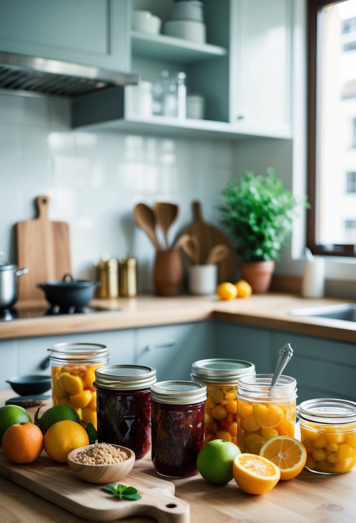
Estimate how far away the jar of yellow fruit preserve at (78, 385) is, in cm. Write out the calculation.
Opposite edges: (96, 343), (96, 429)
True span ≈ 16.8 cm
Span in the image = 429 - 343 = 86 px
Focal length ≈ 630 px
Distance = focal length * true span / span in the image = 630 * 16.8 / 86 = 123.1 cm
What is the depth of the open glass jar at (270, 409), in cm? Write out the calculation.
Opposite edges: (258, 374), (258, 454)
True span ≈ 13.5 cm
Span in the image = 454 - 374 = 80 px
Distance = focal length * true span / span in the image = 630 * 13.5 / 80 = 106.3 cm
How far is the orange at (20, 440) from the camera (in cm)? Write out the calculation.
Opposite edges: (1, 443), (43, 443)
True span ≈ 7.1 cm
Span in the image = 43 - 1 = 42 px
Distance = focal length * true span / span in the image = 630 * 7.1 / 42 = 106.5 cm
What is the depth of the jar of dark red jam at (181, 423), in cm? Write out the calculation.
Opposite edges: (177, 380), (177, 478)
True span ≈ 16.1 cm
Span in the image = 478 - 380 = 98 px
Distance = focal length * true span / span in the image = 630 * 16.1 / 98 = 103.5 cm
